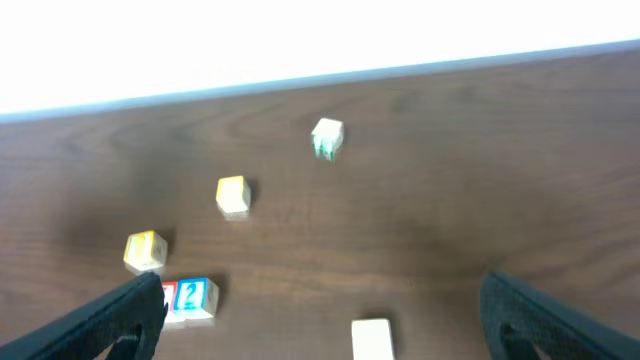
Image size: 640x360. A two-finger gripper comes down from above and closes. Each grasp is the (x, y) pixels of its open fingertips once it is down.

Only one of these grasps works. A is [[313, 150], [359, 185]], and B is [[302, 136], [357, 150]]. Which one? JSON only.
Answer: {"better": "B", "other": "finger_hits_object"}

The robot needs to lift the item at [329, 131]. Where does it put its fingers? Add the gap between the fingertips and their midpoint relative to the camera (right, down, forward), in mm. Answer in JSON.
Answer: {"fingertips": [[309, 127], [351, 158]], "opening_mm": 81, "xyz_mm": [16, -47, 423]}

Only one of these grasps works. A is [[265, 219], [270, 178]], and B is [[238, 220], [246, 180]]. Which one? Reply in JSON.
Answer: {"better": "B", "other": "misses"}

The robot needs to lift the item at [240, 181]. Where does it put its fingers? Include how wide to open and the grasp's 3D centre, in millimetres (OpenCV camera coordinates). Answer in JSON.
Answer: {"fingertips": [[209, 217], [261, 181]], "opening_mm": 74, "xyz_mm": [-97, 25, 390]}

